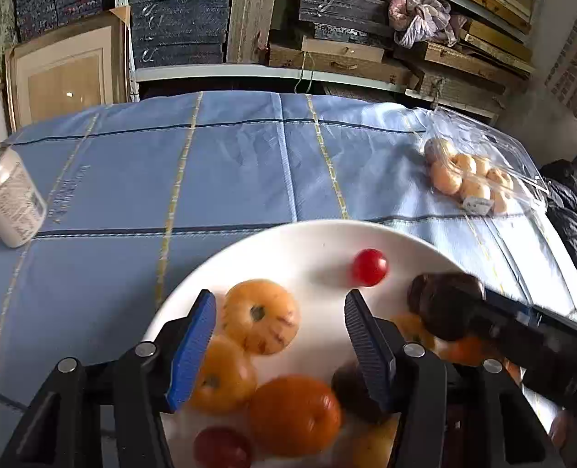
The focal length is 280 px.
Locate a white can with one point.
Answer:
(9,198)

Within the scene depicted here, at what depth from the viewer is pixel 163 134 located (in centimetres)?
30.3

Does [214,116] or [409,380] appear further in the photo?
[214,116]

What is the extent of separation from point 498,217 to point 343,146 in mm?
226

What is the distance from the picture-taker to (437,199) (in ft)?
0.957

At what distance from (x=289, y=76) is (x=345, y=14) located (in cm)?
35.6

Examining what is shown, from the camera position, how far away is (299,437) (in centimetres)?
10.5

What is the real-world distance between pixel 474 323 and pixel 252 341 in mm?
114

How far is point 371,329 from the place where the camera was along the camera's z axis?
0.300 ft

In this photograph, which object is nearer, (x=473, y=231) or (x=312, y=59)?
(x=473, y=231)

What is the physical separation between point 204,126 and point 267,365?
0.280 m

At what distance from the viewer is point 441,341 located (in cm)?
15.2

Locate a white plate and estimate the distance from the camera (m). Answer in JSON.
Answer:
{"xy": [302, 240], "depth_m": 0.196}

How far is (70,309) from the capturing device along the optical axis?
0.163 meters

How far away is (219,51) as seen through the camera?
92.1cm

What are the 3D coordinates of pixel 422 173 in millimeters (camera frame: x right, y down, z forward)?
(166, -74, 315)

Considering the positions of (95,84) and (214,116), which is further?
(95,84)

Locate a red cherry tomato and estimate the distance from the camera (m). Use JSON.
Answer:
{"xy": [369, 266], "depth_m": 0.193}

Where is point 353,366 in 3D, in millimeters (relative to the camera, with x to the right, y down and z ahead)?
(36, 73, 141)

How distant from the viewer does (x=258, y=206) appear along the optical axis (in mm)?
252
